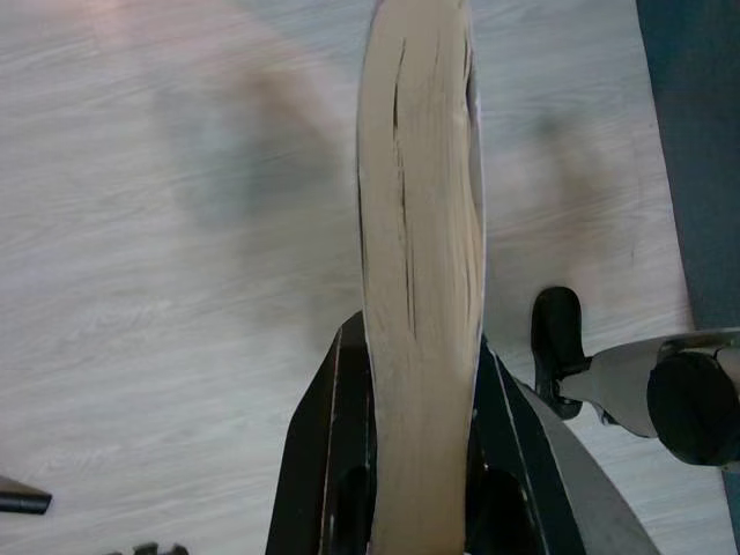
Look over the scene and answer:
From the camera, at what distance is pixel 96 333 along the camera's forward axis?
25.64 inches

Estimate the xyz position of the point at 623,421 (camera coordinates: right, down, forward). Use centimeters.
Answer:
(24.2, 14.3, 45.2)

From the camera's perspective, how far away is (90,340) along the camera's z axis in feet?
2.14

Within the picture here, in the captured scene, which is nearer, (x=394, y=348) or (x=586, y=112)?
(x=394, y=348)

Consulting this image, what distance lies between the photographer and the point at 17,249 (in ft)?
2.14

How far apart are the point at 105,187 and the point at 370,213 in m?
0.70

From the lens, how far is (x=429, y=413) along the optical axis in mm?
67

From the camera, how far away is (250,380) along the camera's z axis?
0.65 metres

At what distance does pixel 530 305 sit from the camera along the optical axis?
2.168ft

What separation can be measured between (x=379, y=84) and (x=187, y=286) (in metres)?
0.64

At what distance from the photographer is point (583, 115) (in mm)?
667

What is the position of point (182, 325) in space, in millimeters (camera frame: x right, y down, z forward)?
(-265, 72, 652)

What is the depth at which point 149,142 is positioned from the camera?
2.156 feet

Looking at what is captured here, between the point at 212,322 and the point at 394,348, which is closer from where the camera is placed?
the point at 394,348

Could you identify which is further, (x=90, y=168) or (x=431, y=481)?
(x=90, y=168)

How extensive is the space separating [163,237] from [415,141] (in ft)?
2.16

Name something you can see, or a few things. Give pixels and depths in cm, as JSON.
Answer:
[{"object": "wood floor", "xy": [175, 230], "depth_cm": 65.6}]

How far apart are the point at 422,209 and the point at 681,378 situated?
0.38m
